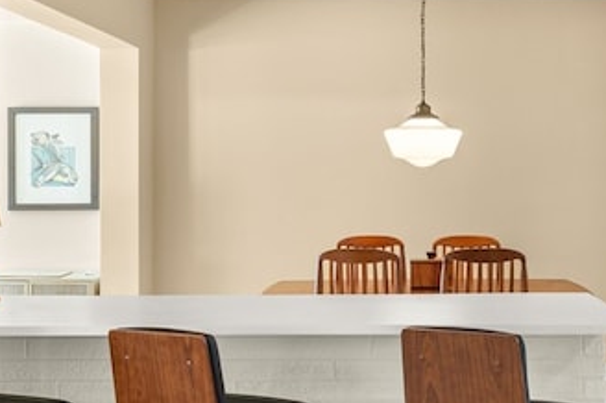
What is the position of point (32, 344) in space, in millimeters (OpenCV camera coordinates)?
(-862, 457, 3299)

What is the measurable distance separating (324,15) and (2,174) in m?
2.39

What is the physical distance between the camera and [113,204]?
20.6ft

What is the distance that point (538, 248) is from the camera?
6357mm

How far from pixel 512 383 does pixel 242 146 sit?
13.9 ft

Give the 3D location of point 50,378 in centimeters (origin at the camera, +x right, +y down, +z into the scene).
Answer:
(-80, 57, 330)

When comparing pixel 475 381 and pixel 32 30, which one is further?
pixel 32 30

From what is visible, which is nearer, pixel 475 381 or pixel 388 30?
pixel 475 381

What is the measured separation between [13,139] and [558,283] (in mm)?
3799

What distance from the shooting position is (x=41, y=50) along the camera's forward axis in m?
6.84

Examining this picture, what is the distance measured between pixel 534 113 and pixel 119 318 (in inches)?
156

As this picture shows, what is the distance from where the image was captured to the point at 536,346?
3.10m

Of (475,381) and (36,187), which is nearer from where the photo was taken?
(475,381)

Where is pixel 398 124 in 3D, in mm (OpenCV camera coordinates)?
(618, -498, 6424)

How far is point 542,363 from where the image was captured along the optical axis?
3094mm

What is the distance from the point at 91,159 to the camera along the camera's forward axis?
6.76 m

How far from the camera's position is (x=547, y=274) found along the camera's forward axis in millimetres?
6329

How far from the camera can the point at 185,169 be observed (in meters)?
6.52

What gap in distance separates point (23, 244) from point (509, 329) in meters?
4.70

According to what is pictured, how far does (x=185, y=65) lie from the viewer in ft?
21.4

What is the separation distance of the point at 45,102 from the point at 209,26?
125cm
